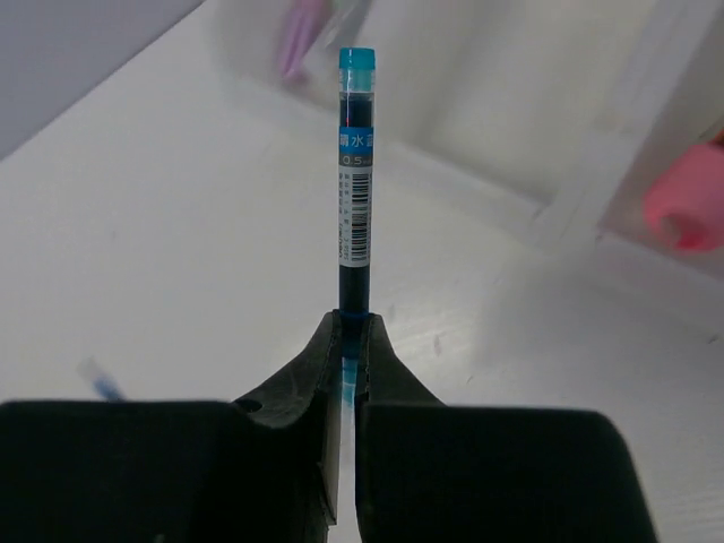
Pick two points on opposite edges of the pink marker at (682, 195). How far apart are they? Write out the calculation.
Physical size ≈ 4.6 cm
Edges: (682, 155), (682, 251)
Size in the image = 251 - 155 = 96 px
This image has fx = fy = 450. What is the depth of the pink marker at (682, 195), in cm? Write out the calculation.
Distance = focal length * physical size / size in the image = 450 * 4.6 / 96 = 21.6 cm
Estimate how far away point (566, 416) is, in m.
0.033
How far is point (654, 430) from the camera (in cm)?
23.4
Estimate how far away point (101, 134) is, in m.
0.421
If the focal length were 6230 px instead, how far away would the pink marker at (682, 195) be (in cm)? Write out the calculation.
Distance = focal length * physical size / size in the image = 6230 * 4.6 / 96 = 298.5 cm
